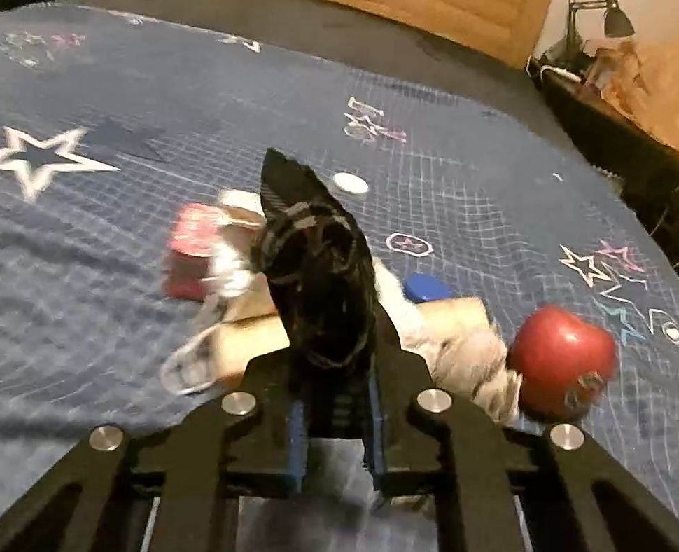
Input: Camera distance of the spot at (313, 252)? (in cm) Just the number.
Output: 8.0
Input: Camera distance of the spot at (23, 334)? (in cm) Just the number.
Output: 19.7
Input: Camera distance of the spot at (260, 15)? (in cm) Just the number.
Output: 104.1
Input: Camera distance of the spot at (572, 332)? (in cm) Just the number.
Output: 25.1
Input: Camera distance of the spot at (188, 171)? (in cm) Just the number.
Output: 37.2
